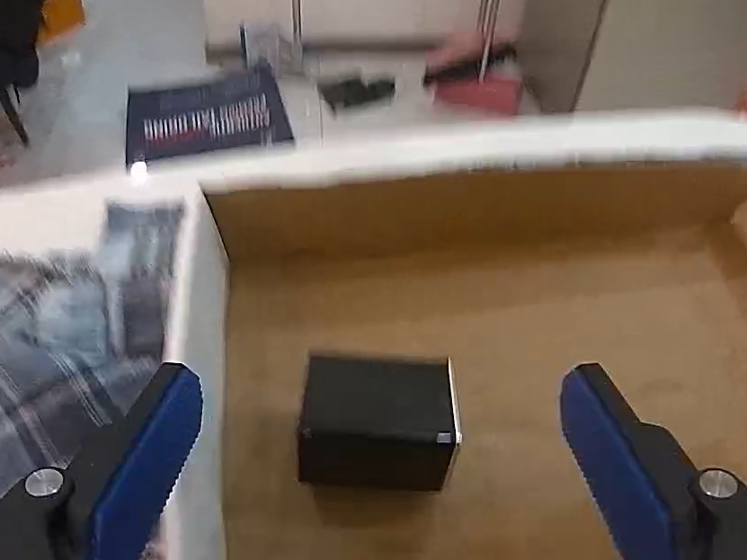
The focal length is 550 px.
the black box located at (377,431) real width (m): 0.040
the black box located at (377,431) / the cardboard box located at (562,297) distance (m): 0.097
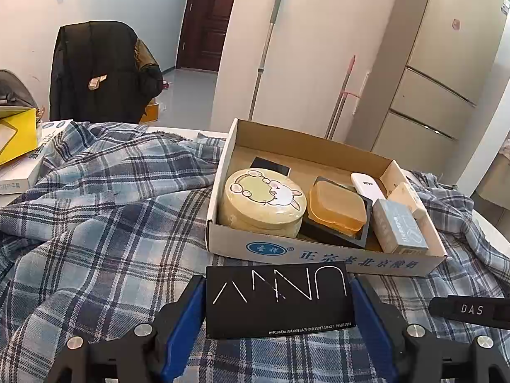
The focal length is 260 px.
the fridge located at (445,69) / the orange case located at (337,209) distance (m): 1.272
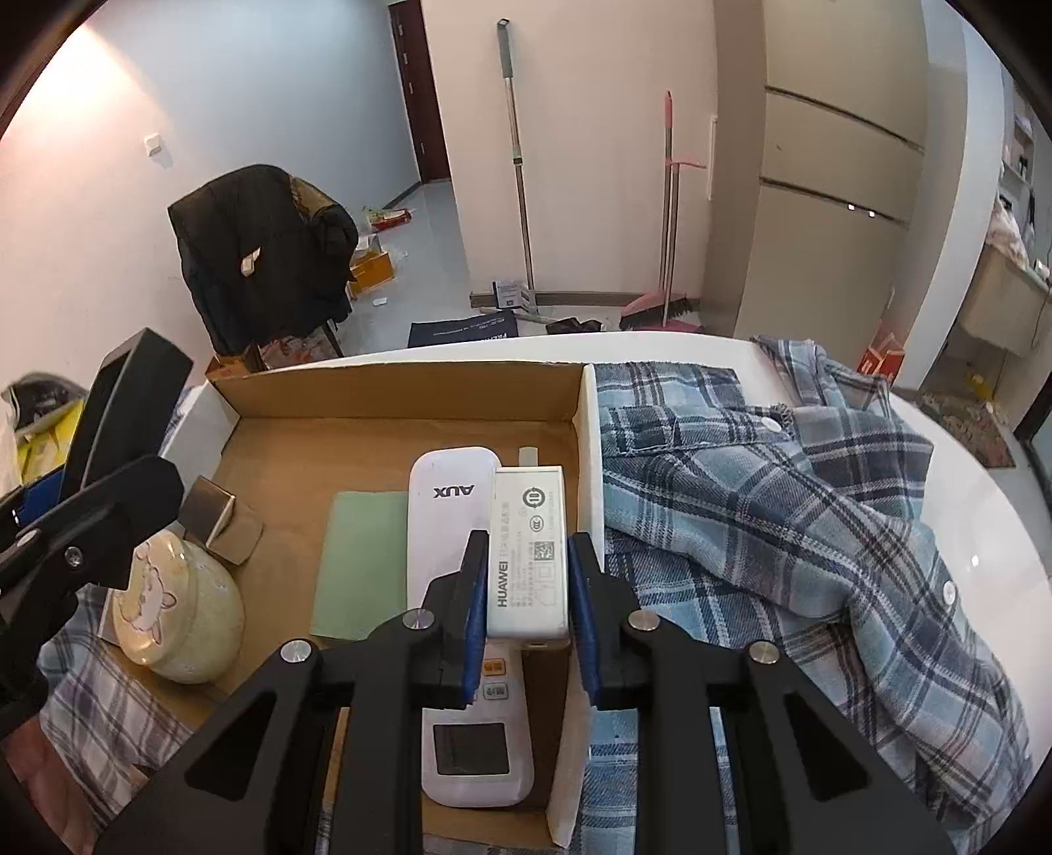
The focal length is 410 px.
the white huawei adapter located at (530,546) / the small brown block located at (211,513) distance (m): 0.165
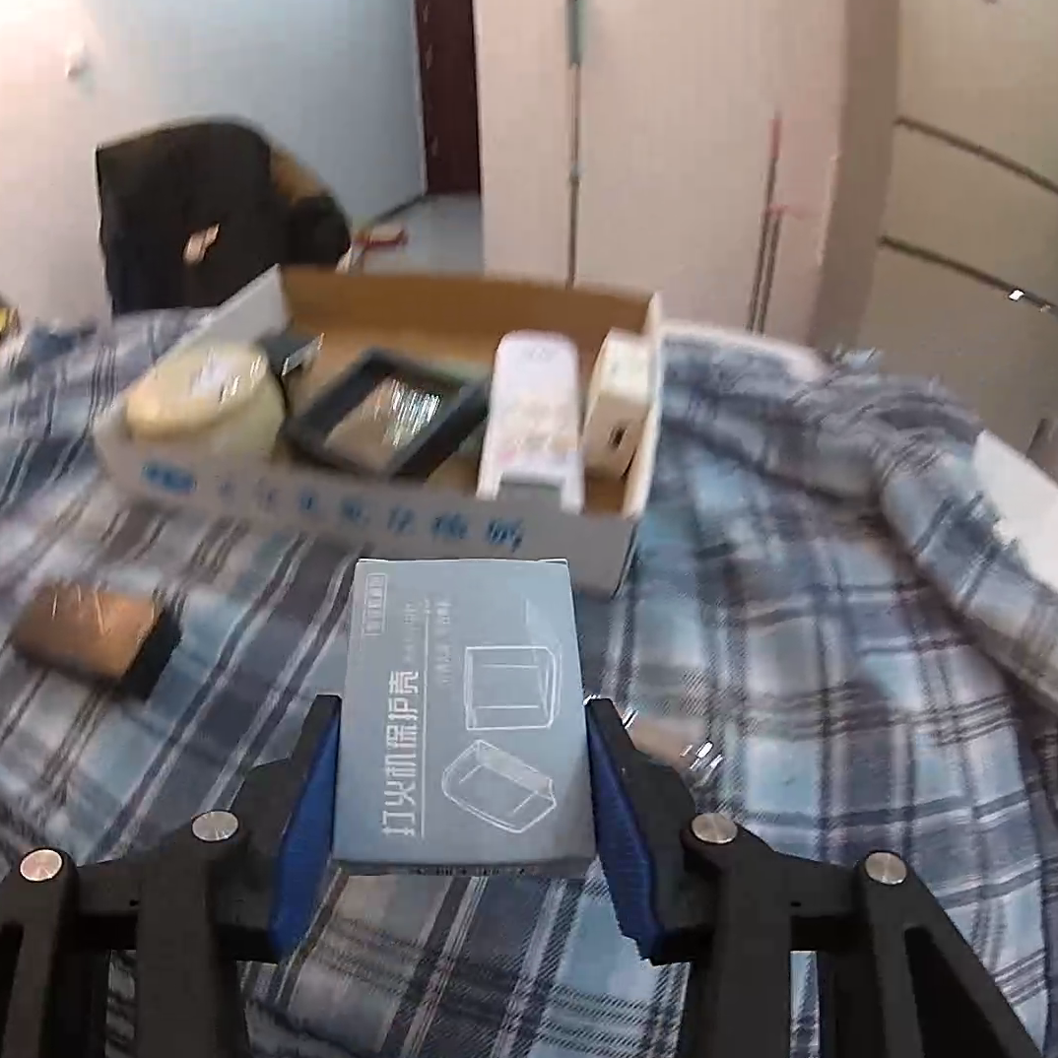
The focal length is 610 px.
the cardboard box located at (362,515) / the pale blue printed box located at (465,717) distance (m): 0.124
